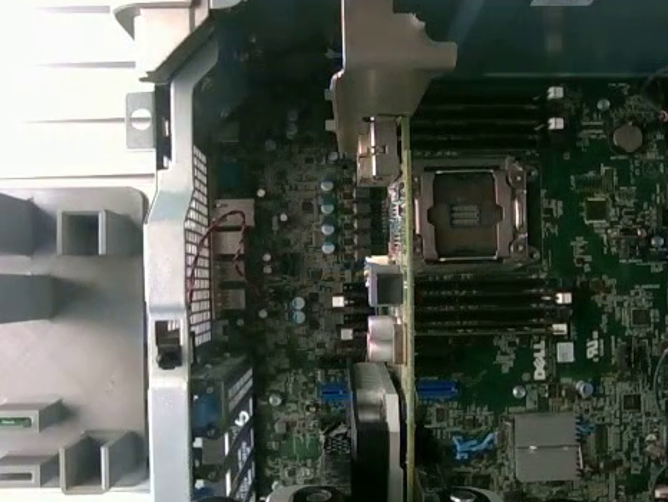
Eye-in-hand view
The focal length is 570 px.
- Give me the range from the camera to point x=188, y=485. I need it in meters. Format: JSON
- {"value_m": 0.226}
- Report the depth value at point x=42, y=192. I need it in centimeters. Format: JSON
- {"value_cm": 40.4}
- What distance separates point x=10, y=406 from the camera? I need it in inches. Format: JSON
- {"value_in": 14.8}
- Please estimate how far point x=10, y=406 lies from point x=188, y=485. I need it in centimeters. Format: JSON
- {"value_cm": 21.8}
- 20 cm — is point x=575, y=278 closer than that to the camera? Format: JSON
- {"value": false}
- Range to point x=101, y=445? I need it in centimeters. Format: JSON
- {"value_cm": 38.0}
